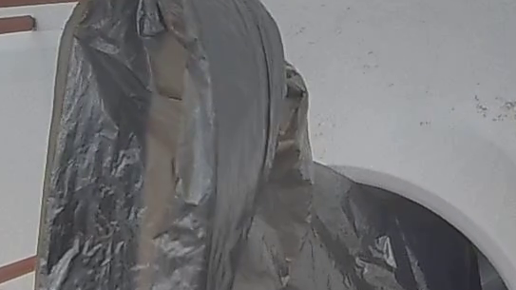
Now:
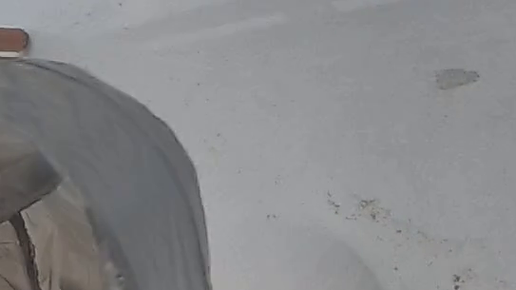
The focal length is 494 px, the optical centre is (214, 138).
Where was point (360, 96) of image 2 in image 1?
[500, 7]
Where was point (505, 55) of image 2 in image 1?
out of view
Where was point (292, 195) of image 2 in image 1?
[442, 102]
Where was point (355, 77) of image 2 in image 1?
out of view
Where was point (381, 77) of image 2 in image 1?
out of view
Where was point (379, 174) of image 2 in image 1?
out of view
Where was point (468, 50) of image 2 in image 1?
out of view
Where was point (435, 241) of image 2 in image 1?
out of view
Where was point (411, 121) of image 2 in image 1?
out of view
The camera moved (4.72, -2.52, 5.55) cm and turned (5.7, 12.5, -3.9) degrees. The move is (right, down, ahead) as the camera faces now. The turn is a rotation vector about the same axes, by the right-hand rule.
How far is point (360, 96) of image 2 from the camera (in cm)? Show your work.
In image 1: (500, 7)
Lens distortion: too large to triangulate
Depth ~ 38.4 cm
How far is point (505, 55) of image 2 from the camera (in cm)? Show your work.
In image 1: out of view, so can't triangulate
Depth ~ 33.3 cm
